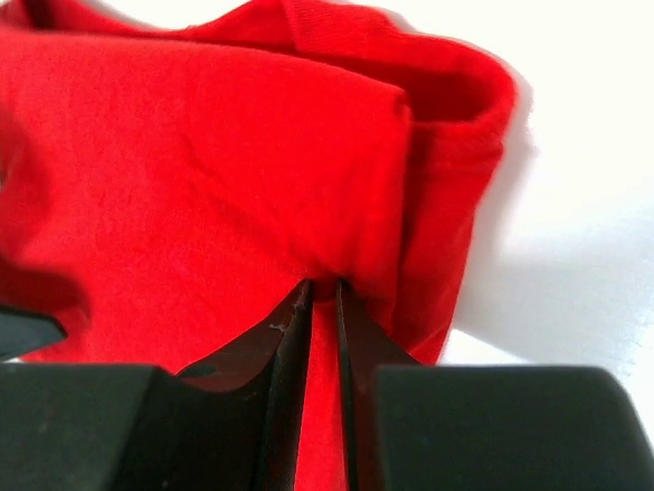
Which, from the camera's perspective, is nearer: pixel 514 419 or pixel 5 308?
pixel 514 419

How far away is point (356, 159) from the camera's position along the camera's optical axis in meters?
0.125

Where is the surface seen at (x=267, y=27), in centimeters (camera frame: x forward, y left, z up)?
(13.6, 1.9, 6.9)

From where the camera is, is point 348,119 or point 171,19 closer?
point 348,119

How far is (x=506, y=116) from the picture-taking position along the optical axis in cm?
10.7

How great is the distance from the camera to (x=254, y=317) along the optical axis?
16.4 centimetres

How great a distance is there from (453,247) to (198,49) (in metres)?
0.103

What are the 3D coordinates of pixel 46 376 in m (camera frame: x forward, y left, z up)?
(0.035, 0.022, -0.010)

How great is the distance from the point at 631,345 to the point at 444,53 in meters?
0.091

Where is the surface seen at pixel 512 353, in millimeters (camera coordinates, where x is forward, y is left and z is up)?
(131, -56, -33)

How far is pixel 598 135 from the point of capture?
0.333 ft

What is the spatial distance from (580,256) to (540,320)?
2.2 cm

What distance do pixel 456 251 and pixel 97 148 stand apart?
0.141 m

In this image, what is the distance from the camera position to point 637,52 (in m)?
0.092

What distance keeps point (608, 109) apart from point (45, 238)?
23.0 cm

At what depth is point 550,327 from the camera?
0.402 feet

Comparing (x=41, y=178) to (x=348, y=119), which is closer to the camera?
(x=348, y=119)

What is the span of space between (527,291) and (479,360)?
0.029m

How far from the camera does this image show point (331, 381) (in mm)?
150

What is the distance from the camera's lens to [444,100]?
0.379 feet

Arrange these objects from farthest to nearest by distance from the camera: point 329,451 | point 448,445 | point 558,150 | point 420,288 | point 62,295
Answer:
point 62,295
point 329,451
point 420,288
point 558,150
point 448,445

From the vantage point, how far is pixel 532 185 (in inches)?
4.44

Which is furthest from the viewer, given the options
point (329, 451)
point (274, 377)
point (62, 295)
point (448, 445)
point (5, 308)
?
point (62, 295)
